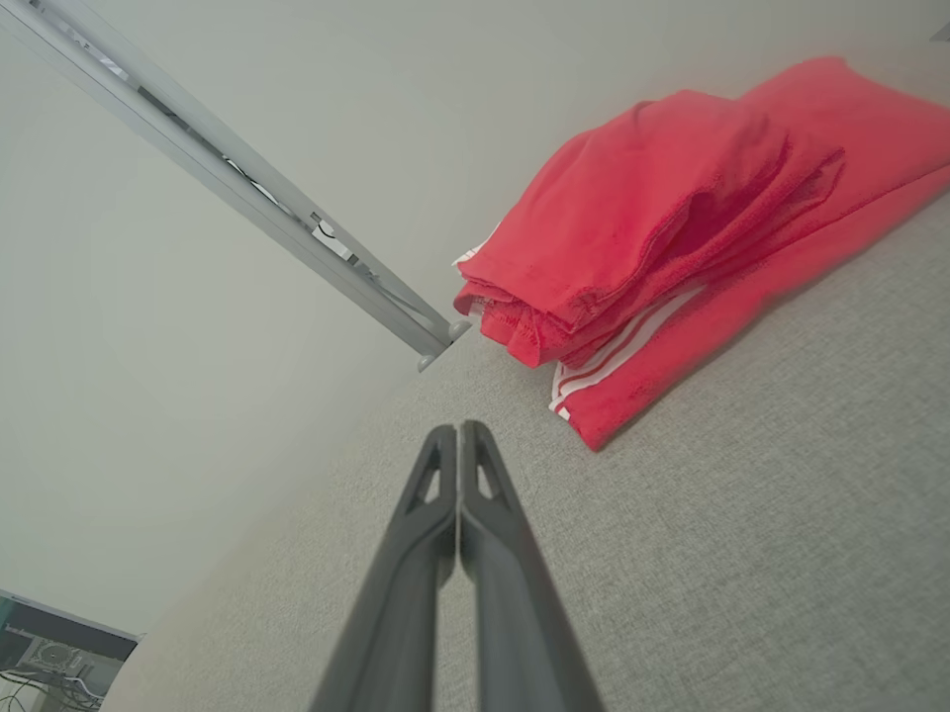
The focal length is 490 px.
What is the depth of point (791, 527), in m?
0.162
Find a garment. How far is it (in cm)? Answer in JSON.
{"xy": [691, 219], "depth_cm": 22.5}
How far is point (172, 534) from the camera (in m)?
0.928
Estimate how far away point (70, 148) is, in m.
0.600
